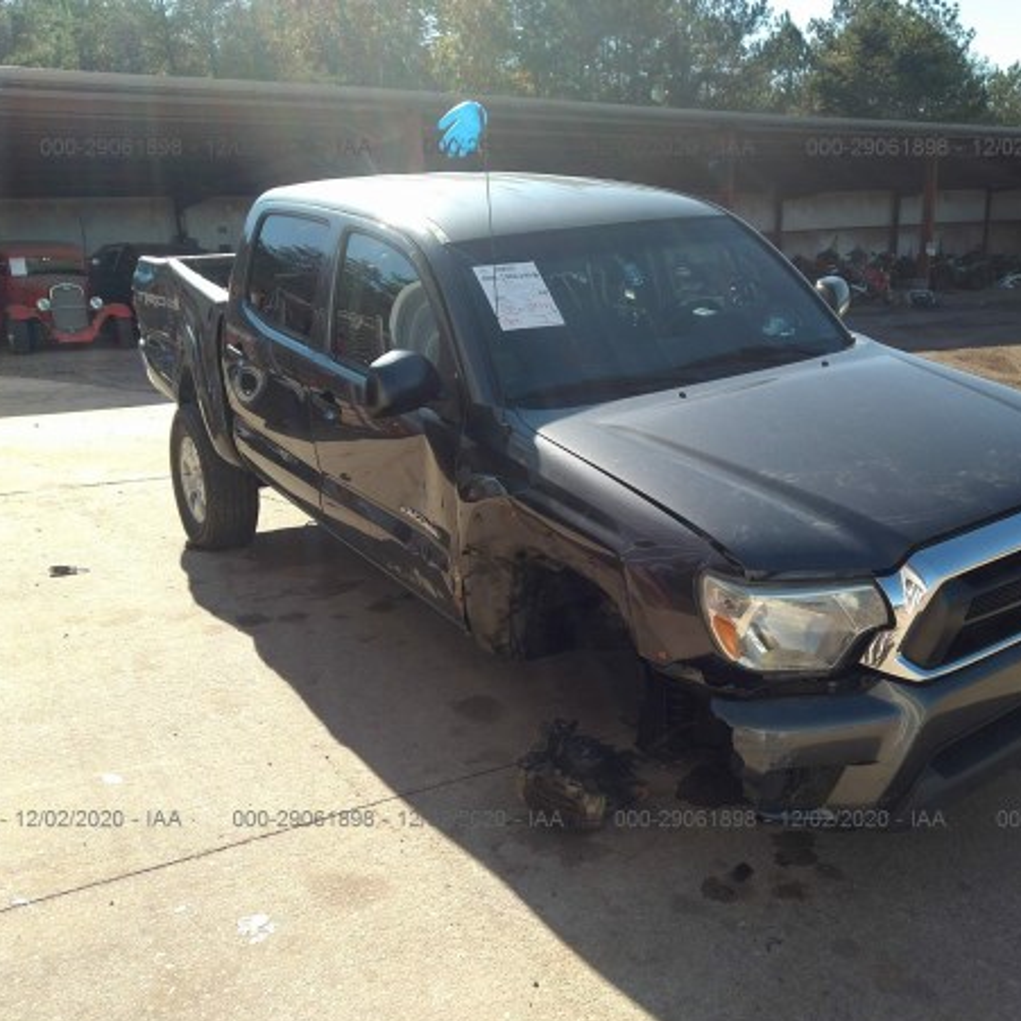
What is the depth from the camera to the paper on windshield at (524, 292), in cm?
361.5
